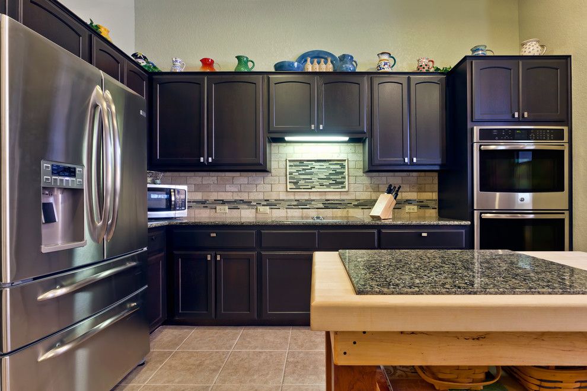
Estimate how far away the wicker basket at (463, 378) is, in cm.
82.0
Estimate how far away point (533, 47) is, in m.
2.744
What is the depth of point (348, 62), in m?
3.074
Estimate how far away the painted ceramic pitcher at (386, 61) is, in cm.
305.5
